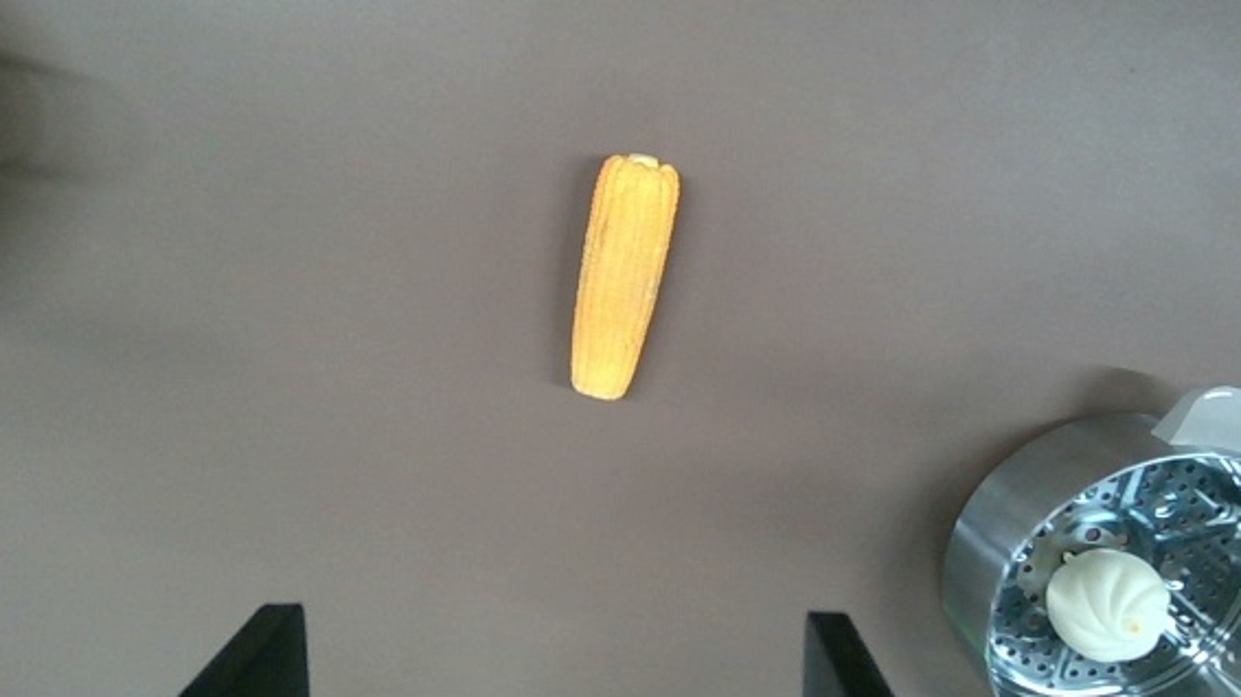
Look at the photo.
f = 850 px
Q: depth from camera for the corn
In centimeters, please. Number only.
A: 50.6
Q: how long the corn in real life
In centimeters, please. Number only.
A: 15.7
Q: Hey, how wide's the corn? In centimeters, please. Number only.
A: 4.9
